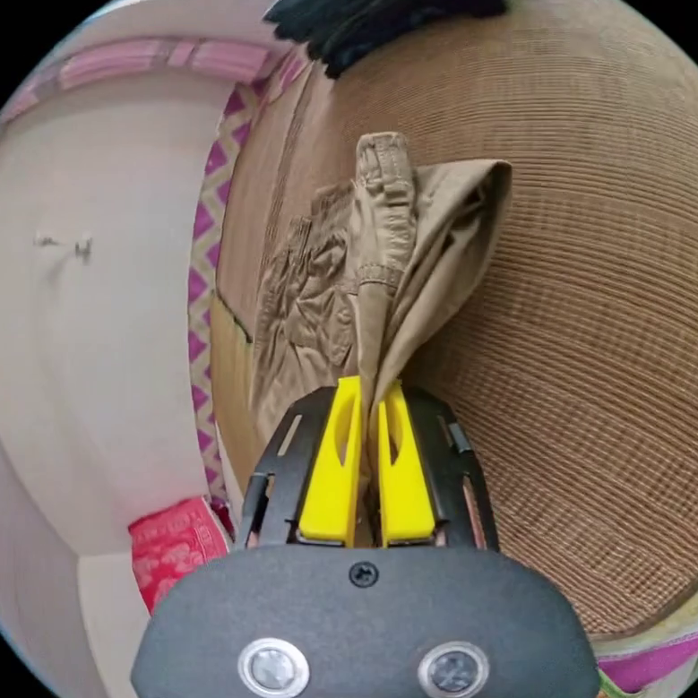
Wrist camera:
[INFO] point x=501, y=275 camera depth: 20.0 centimetres
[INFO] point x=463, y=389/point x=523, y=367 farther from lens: point x=463, y=389
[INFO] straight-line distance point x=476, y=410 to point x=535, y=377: 6.7 centimetres
